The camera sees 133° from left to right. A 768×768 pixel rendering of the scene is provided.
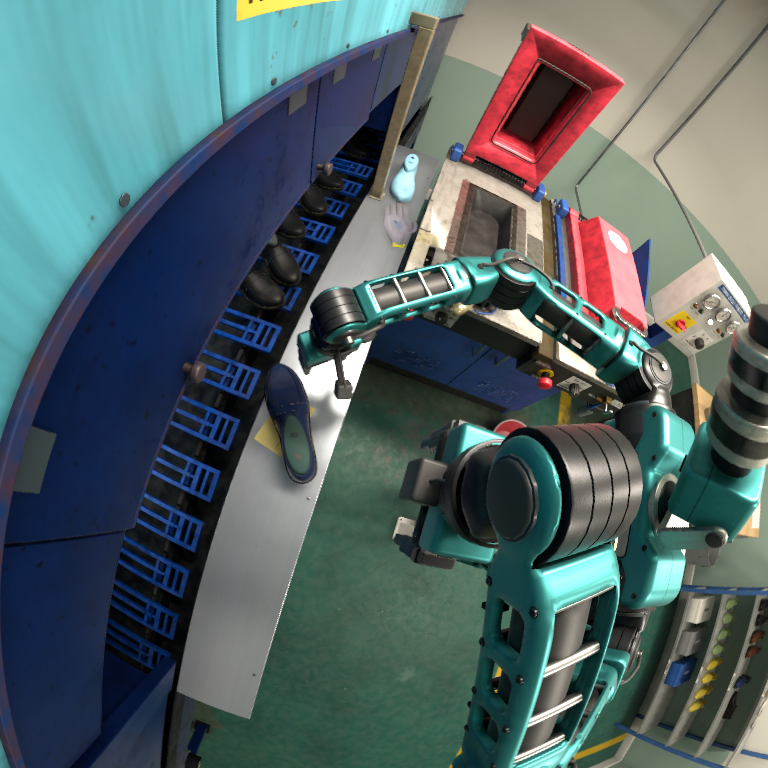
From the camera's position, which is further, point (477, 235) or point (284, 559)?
point (477, 235)

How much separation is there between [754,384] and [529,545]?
0.281 m

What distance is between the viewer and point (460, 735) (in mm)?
1070

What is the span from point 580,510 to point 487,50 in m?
2.094

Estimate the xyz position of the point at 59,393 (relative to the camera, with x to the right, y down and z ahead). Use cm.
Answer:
(-23.4, 0.7, 15.5)

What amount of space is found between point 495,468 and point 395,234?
91.2cm

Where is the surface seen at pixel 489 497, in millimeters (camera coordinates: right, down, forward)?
(48, 52, 138)

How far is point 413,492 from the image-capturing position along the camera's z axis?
21.4cm

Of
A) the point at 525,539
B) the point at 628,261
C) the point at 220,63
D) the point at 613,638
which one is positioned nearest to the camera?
the point at 525,539

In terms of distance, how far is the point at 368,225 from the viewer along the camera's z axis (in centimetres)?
90.4

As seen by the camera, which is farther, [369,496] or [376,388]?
[376,388]

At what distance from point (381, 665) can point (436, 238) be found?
1.789 metres

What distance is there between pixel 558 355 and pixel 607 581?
76.0cm

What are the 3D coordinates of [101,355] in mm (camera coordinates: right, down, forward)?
(-227, -23, 196)

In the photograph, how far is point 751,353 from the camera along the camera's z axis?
0.156m

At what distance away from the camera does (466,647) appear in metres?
1.284

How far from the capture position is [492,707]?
0.107m

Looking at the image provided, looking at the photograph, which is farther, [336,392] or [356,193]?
[356,193]

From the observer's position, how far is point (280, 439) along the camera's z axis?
25.79 inches

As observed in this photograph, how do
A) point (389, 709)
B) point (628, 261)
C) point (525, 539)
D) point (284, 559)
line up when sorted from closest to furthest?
point (525, 539) → point (284, 559) → point (628, 261) → point (389, 709)

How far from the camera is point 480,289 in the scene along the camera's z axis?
469 millimetres

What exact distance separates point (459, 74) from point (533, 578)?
2.156m

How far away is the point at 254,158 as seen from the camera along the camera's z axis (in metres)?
0.301
